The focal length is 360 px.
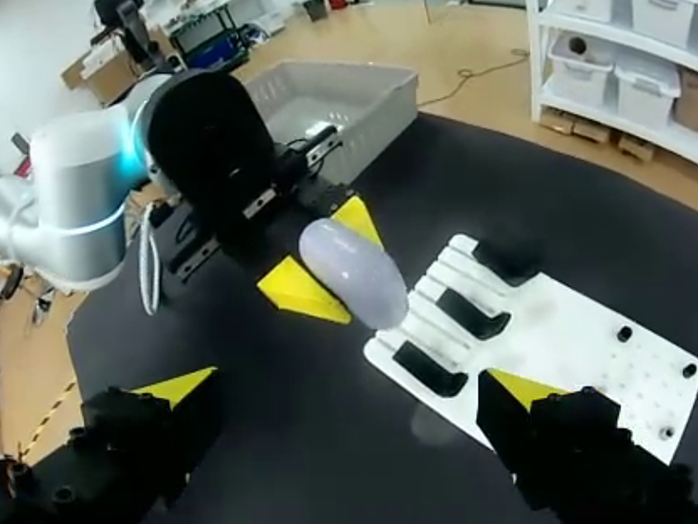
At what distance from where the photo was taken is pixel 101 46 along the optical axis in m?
1.89

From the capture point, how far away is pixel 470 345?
286 millimetres

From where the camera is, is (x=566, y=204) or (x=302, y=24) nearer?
(x=566, y=204)

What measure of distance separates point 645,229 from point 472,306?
0.739ft

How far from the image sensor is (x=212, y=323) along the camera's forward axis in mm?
395

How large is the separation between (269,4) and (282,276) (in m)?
4.92

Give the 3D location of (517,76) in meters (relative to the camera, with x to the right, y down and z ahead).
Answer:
(1.011, -1.120, 1.758)

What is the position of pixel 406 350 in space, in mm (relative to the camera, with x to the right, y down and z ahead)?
(46, 71, 278)

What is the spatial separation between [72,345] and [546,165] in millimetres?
767

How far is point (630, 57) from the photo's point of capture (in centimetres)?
97.5

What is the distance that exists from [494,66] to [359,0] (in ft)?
8.77

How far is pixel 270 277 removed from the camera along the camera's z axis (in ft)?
0.55

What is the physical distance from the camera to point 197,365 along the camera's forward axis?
14.55 inches

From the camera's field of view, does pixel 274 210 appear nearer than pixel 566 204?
Yes

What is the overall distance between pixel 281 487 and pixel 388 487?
0.10m

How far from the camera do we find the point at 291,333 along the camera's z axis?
357 millimetres

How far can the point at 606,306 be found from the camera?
261 mm

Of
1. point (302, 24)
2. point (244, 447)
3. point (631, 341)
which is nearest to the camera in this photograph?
point (631, 341)

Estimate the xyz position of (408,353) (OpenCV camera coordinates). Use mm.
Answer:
(47, 74, 276)

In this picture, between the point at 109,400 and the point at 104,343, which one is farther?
the point at 104,343

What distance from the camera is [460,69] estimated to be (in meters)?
1.96

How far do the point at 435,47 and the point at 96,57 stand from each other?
268.7 cm

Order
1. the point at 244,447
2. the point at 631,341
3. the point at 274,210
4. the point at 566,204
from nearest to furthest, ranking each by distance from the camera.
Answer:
1. the point at 274,210
2. the point at 631,341
3. the point at 244,447
4. the point at 566,204
